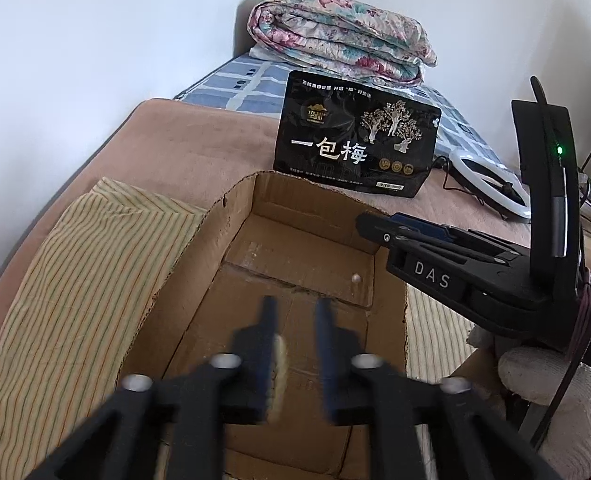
Q: In this photo, does the black snack bag at <354, 147> lie less than 90 cm from the point the shot was taken from?
A: Yes.
Q: If you measured straight from the small pearl earring at <356, 277> to the open cardboard box at <195, 256> with a ruler, what would you get? Tell me briefly.
A: About 16.7 cm, straight-line.
Q: Nearer to camera: the spot at <425, 251>, or the open cardboard box at <195, 256>? Answer in a sentence.
A: The spot at <425, 251> is in front.
Q: Compared to the small pearl earring at <356, 277>, how much farther from the lens is the folded floral quilt at <340, 40>? Tell me briefly.
A: 58.9 cm more distance.
Q: What's the range from the camera to the spot at <316, 242>? Tell me briefly.
A: Approximately 32.2 cm.
